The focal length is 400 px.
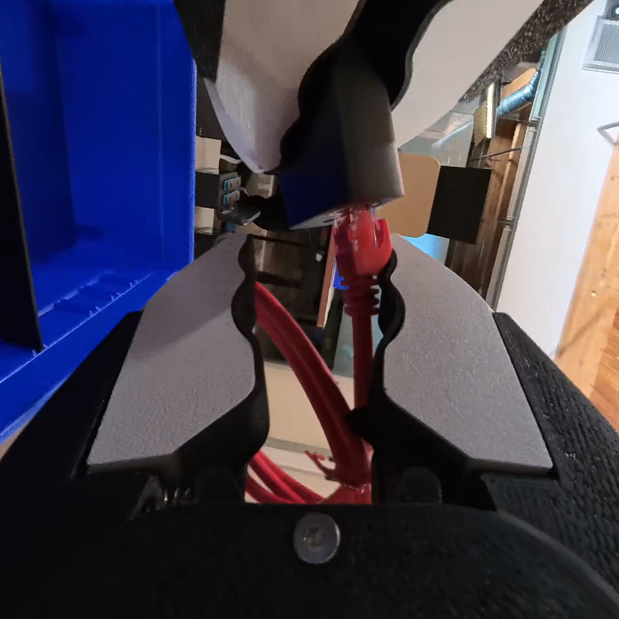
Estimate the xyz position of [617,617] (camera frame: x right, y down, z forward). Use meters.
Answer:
(0.034, 0.033, 0.048)

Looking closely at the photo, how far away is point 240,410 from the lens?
0.241 ft

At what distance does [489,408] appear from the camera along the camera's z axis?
72mm

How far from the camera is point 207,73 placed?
0.085 m

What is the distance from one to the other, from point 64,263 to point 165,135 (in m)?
0.127

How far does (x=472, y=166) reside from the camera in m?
4.336

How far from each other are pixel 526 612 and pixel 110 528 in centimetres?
5.3

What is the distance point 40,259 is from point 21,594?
0.316 m

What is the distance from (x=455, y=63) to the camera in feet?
0.303

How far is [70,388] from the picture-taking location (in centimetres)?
7.8

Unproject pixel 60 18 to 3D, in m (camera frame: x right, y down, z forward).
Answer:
(-0.177, -0.208, 0.262)

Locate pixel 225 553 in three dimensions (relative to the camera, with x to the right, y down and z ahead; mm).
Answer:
(-10, 29, 53)

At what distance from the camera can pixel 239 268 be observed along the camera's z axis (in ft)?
0.352

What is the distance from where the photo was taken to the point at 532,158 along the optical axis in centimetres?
341.8

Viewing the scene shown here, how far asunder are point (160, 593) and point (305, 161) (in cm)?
9.8

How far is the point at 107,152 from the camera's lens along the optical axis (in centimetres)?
30.6
